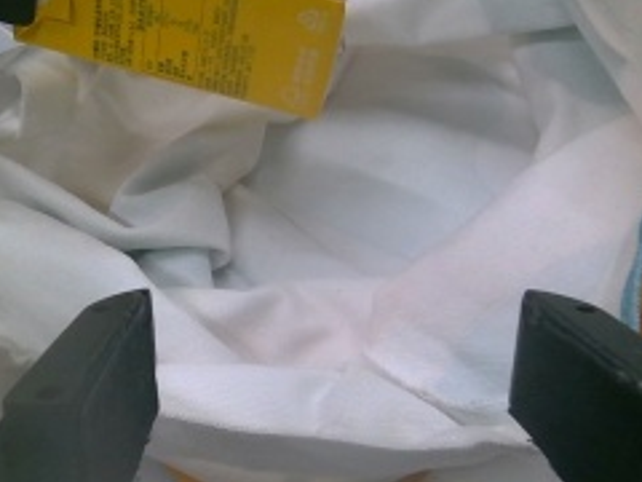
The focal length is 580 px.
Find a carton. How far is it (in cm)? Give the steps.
Pixel: (199, 25)
Edge pixels: (30, 44), (335, 44)
Size in pixels = 335 - 30 = 305 px
Real size ~ 10.1 cm
Distance = focal length * real size / size in pixels = 580 * 10.1 / 305 = 19.2 cm
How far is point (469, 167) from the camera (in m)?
0.25
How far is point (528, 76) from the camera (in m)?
0.25
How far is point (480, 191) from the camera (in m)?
0.24
